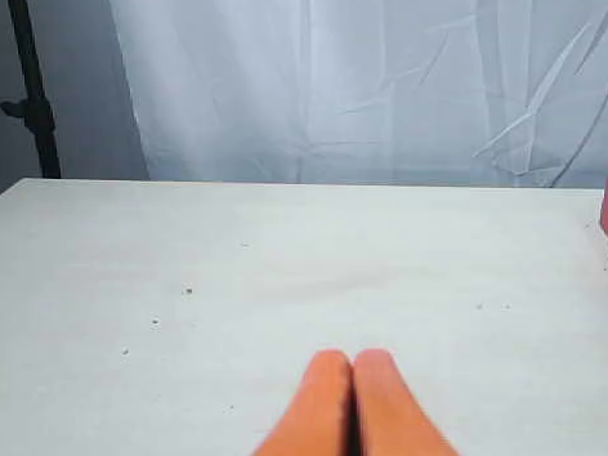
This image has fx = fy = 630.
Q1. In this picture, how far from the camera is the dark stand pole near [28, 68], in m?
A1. Approximately 0.733 meters.

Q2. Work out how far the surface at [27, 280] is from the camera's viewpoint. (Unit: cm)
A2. Approximately 54.3 centimeters.

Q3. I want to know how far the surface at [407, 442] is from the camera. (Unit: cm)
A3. Approximately 8.2 centimeters.

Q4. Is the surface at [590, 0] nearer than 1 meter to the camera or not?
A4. Yes.

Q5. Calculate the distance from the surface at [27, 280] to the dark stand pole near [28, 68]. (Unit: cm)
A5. Approximately 30.0 centimeters.

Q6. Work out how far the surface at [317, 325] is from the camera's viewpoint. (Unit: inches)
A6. Approximately 18.4 inches.

